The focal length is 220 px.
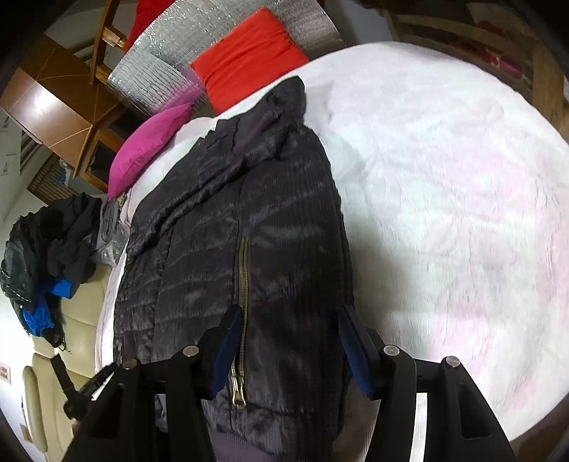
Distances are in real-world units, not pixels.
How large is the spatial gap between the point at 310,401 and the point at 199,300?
145 mm

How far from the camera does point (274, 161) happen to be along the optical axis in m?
0.235

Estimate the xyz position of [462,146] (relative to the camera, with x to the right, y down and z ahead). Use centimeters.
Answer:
(16.1, -9.5, 13.8)

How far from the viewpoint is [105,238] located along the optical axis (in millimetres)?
641

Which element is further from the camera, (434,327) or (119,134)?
(119,134)

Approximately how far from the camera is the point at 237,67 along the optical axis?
0.555 m

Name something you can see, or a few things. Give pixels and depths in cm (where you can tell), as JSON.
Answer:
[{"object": "jacket", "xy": [213, 248], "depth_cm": 23.0}, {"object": "zipper", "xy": [244, 284], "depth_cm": 18.4}, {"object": "silver mat", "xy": [156, 67]}]

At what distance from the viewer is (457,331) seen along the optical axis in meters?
0.100

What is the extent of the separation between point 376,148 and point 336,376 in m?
0.207

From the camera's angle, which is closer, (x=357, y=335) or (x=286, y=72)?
(x=357, y=335)

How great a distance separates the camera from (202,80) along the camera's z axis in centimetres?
63.6

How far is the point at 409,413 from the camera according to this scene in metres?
0.043

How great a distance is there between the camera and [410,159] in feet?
0.547

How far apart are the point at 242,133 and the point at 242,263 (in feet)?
0.626

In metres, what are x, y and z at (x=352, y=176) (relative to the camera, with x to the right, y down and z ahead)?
(0.063, -0.071, 0.198)

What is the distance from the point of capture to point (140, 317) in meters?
0.272

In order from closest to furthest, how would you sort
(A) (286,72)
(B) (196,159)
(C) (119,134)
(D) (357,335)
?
(D) (357,335) < (B) (196,159) < (A) (286,72) < (C) (119,134)

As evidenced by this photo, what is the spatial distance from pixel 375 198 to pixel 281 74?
2.068ft
